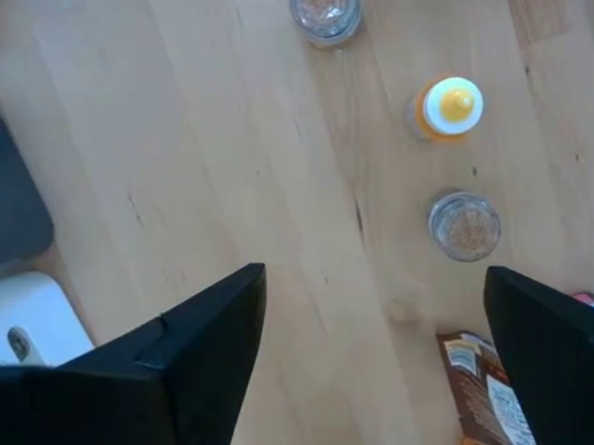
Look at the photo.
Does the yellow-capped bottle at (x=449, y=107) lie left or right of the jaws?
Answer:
right
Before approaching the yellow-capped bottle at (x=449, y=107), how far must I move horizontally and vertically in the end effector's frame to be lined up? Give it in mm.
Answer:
right: 44 and up: 30
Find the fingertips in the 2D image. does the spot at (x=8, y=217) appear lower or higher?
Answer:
higher
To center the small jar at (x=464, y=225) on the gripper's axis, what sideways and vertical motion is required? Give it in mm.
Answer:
right: 66 and down: 41
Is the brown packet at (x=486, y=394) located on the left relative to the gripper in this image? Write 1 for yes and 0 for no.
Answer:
0
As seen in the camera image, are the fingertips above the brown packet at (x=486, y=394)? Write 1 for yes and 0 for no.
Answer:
1
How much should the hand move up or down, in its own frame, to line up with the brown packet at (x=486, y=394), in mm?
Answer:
down: 142
